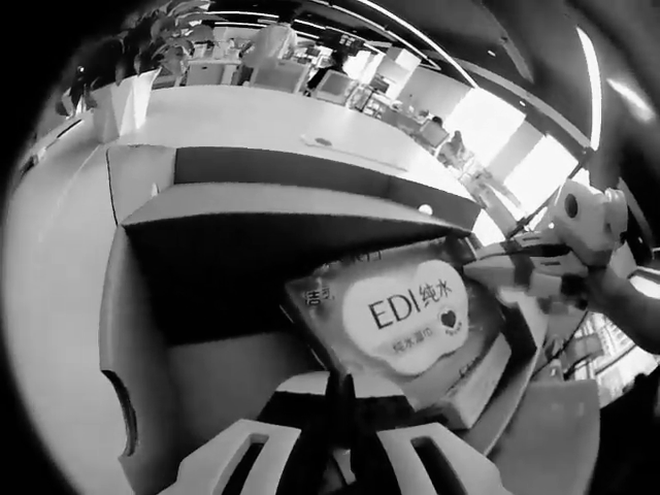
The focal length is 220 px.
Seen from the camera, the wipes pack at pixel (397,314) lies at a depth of 0.137 meters.
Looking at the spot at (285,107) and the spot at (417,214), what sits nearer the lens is the spot at (417,214).
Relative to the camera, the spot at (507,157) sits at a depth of 2.880 meters.
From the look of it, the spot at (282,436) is 0.051 meters from the camera.
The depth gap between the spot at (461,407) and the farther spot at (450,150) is 3.053 meters.
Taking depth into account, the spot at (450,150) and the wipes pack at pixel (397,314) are 4.204 meters apart.
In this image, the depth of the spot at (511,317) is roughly 0.174 meters.
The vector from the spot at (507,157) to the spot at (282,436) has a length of 4.866 meters.
